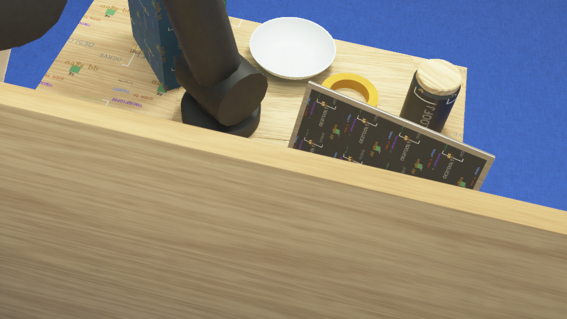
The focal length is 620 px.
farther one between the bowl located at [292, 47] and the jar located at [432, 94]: bowl
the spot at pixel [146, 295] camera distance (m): 0.680
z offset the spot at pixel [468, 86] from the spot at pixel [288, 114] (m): 1.077
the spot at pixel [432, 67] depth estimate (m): 1.065
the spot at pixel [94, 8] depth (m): 1.283
